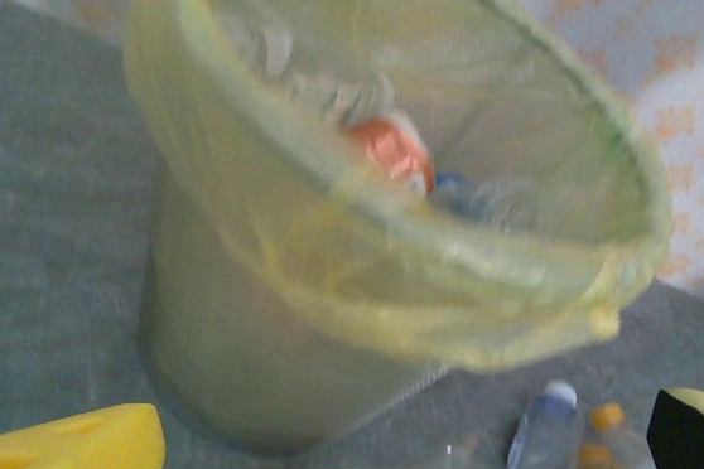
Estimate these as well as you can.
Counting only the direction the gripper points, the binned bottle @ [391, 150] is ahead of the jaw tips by 21 centimeters.
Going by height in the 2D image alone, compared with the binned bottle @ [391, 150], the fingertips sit lower.
